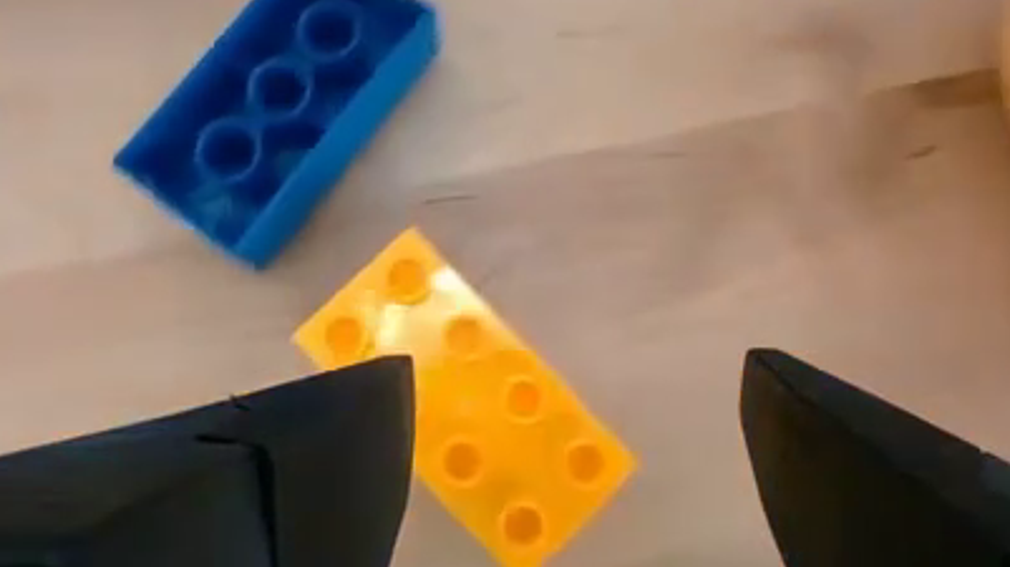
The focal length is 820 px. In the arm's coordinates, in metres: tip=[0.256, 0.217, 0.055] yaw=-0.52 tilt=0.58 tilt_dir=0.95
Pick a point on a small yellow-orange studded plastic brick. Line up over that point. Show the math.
Small yellow-orange studded plastic brick: at (469, 404)
Going straight down, the gripper lands at: (545, 402)
Gap right in the picture: about -0.015 m
Gap up in the picture: about 0.000 m
Picture right, in the arm's axes = (cos(yaw), sin(yaw)) = (cos(-0.52), sin(-0.52)) = (0.868, -0.497)
Picture up, in the arm's axes = (-sin(yaw), cos(yaw)) = (0.497, 0.868)
Move = gap right * picture right + gap up * picture up = -0.015 * (0.868, -0.497) + 0.000 * (0.497, 0.868) = (-0.013, 0.007) m
New position = tip + move = (0.256, 0.217) + (-0.013, 0.007) = (0.243, 0.224) m
Distance to move = sqrt((-0.013)^2 + 0.007^2) = 0.015 m
Already lined up (within 0.02 m)? 0.015 < 0.02, so yes
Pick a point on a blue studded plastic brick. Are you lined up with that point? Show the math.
Blue studded plastic brick: at (278, 94)
Going straight down, the gripper lands at: (545, 402)
Gap right in the picture: about -0.055 m
Gap up in the picture: about 0.063 m
Picture right, in the arm's axes = (cos(yaw), sin(yaw)) = (cos(-0.52), sin(-0.52)) = (0.868, -0.497)
Picture up, in the arm's axes = (-sin(yaw), cos(yaw)) = (0.497, 0.868)
Move = gap right * picture right + gap up * picture up = -0.055 * (0.868, -0.497) + 0.063 * (0.497, 0.868) = (-0.016, 0.082) m
New position = tip + move = (0.256, 0.217) + (-0.016, 0.082) = (0.240, 0.299) m
Distance to move = sqrt((-0.016)^2 + 0.082^2) = 0.084 m
Lined up (within 0.02 m)? 0.084 >= 0.02, so no
